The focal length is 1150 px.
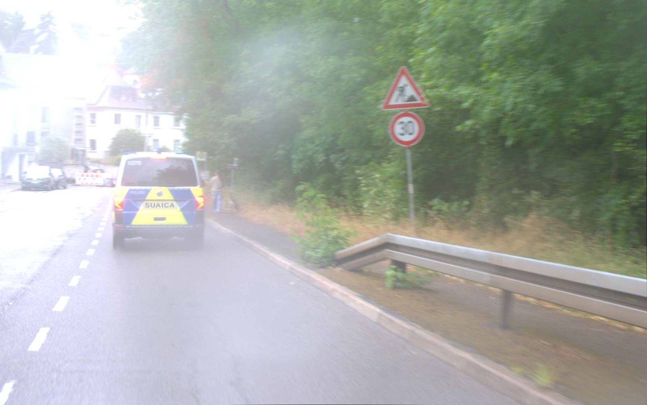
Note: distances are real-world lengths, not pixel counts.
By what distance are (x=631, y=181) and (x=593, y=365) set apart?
7.78 meters

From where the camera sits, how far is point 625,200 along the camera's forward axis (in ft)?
48.6

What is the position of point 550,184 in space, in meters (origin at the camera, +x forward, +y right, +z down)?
(20.14, 4.00, -0.25)

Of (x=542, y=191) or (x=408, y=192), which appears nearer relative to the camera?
(x=542, y=191)

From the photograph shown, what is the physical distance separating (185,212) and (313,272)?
6.06m

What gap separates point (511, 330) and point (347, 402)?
9.39 ft

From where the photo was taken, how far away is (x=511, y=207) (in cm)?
2034

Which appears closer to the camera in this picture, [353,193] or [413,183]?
[413,183]

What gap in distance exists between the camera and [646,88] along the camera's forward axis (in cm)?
1299

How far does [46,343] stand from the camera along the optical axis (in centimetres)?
1053

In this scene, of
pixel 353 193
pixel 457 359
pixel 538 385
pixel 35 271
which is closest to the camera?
pixel 538 385

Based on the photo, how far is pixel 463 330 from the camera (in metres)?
10.3

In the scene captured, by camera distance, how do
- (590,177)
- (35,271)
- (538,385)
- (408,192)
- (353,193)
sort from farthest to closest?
(353,193), (408,192), (35,271), (590,177), (538,385)

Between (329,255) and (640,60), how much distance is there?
5.31 meters

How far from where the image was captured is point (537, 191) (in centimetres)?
2038

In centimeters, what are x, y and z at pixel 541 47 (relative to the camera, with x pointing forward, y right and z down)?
(1426, 271, -185)

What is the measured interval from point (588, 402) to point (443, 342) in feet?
9.14

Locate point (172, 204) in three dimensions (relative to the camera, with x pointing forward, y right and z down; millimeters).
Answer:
(22383, -2894, 112)

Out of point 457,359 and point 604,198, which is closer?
point 457,359

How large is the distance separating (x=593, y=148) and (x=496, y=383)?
10.7 m

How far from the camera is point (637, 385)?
762 centimetres

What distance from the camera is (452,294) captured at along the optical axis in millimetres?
13717

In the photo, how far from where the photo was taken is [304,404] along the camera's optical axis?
7.73 meters
